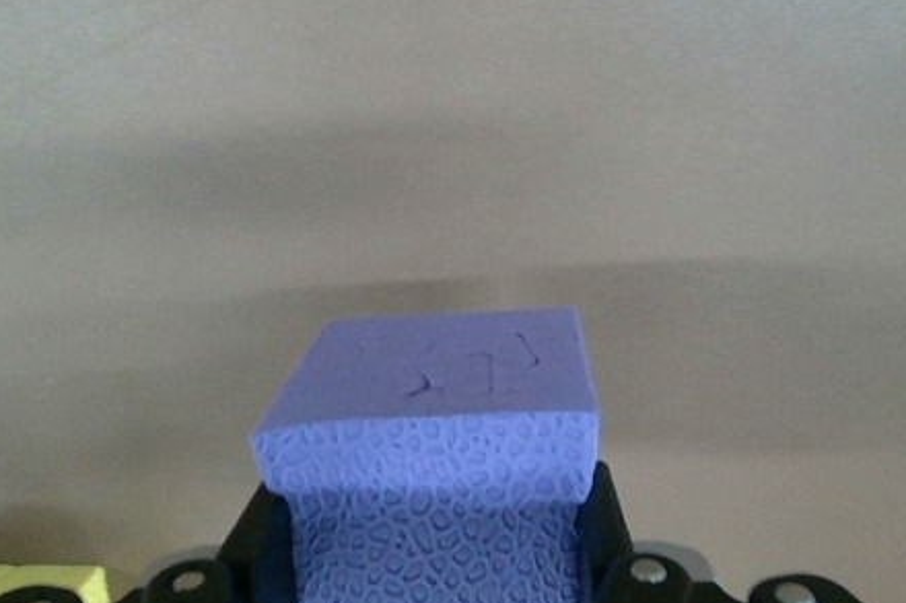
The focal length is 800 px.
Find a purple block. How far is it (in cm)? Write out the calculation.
Pixel: (433, 505)
Endpoints: (289, 505), (581, 505)
Apparent span = 581 - 289 = 292 px
Real span ≈ 5.1 cm
Depth = focal length * real span / apparent span = 800 * 5.1 / 292 = 14.0 cm
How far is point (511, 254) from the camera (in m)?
0.261
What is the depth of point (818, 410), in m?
0.262
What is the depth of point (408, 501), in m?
0.139
